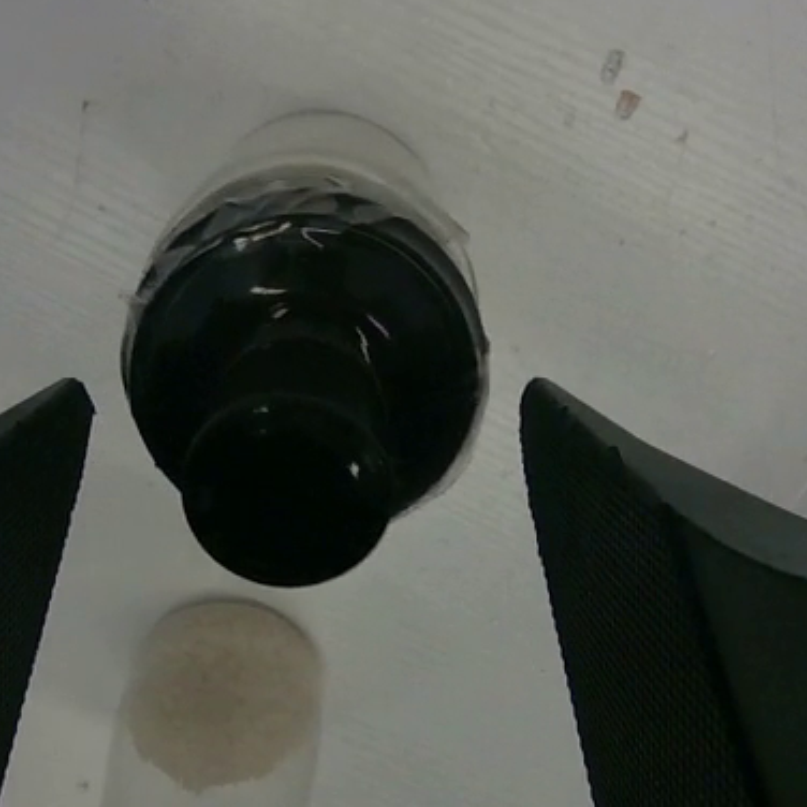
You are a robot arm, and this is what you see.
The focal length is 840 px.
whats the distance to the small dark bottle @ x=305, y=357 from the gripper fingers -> about 51mm
